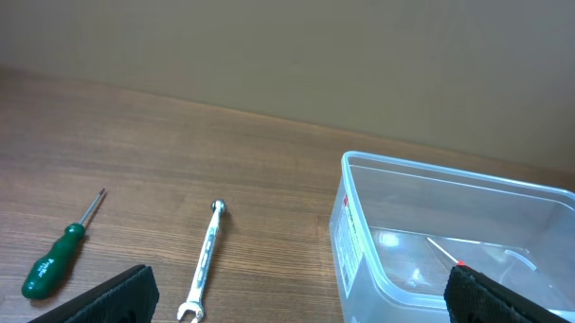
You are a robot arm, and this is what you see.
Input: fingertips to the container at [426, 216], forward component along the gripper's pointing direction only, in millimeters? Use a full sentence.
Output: The container at [426, 216] lies ahead of the gripper tips, along the gripper axis, by 246 millimeters.
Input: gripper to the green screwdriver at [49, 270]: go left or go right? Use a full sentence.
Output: Horizontally, the green screwdriver at [49, 270] is offset from the gripper to the left.
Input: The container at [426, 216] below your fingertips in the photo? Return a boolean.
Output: False.
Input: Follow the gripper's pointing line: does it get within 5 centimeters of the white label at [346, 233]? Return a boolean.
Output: false
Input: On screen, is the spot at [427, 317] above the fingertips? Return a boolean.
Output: False.
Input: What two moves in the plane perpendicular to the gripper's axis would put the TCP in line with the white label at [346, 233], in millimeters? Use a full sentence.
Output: The alignment correction needed for the white label at [346, 233] in the tool frame is 38 millimeters to the right and 99 millimeters down.
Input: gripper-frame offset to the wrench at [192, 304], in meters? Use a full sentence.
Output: In the end effector's frame, the offset from the fingertips to the wrench at [192, 304] is 0.089 meters to the left, 0.133 meters down and 0.103 meters forward.
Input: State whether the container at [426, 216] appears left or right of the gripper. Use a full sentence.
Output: For alignment with the container at [426, 216], the direction of travel is right.
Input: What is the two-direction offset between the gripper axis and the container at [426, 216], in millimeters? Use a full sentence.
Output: Aligning the claw with the container at [426, 216] in the gripper frame takes 152 millimeters to the right and 145 millimeters down.
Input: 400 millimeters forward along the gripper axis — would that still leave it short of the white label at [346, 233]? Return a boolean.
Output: false
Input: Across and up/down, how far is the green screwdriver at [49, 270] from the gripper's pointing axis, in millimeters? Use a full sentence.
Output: In the gripper frame, pointing the fingers straight at the green screwdriver at [49, 270] calls for a shift of 200 millimeters to the left and 103 millimeters down.
